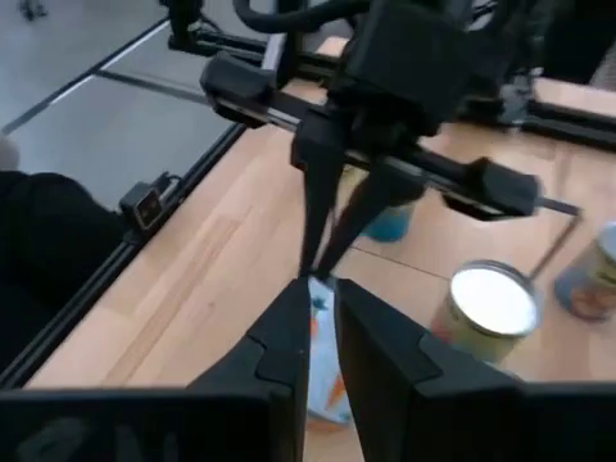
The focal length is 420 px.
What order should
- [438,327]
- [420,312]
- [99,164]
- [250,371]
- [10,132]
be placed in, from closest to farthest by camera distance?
[250,371] → [438,327] → [420,312] → [99,164] → [10,132]

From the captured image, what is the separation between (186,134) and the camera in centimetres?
199.4

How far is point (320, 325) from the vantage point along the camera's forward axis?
0.681ft

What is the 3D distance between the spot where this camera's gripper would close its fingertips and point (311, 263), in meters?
0.115

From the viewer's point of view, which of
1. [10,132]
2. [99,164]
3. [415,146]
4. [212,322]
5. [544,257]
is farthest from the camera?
[10,132]

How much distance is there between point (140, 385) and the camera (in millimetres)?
413

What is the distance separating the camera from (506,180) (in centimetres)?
21.3

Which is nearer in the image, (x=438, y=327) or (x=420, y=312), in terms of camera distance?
(x=438, y=327)

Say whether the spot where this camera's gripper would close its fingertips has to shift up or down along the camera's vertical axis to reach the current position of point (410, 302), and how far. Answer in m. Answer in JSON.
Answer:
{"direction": "down", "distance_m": 0.055}

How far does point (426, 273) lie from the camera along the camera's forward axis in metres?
0.460

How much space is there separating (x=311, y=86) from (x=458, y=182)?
612 millimetres

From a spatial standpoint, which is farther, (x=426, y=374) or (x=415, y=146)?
(x=415, y=146)

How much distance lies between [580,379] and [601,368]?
0.028 metres

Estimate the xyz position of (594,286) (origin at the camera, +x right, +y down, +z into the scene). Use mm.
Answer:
(297, 58, 447)

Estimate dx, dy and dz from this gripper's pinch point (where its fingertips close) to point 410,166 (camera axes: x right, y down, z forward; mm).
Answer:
(49, -53, 114)

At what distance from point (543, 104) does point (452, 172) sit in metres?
0.623

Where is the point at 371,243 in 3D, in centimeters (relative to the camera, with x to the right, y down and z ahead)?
(8.0, 1.6, 54.2)

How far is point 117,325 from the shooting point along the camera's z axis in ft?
1.495

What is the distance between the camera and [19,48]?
98.14 inches

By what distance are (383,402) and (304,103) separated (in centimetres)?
18.4

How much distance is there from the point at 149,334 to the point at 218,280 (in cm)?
9.9

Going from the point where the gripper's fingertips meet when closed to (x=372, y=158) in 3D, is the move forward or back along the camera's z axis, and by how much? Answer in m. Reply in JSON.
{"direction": "forward", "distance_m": 0.118}

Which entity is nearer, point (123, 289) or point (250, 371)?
point (250, 371)

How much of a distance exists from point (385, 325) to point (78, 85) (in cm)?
266.6

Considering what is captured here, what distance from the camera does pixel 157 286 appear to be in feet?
1.608

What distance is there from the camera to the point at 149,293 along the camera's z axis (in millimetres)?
483

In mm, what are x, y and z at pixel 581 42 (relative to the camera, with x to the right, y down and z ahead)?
(1400, -963, 2201)
